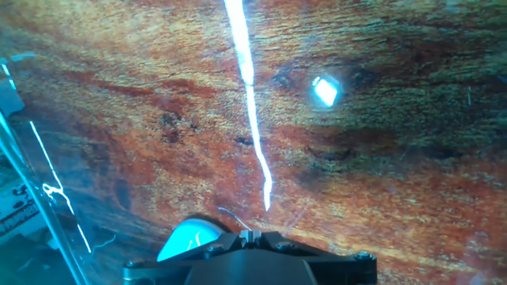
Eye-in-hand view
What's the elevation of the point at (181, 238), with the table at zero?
Its height is 2 centimeters.
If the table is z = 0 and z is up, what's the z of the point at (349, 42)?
It's 0 centimeters up.
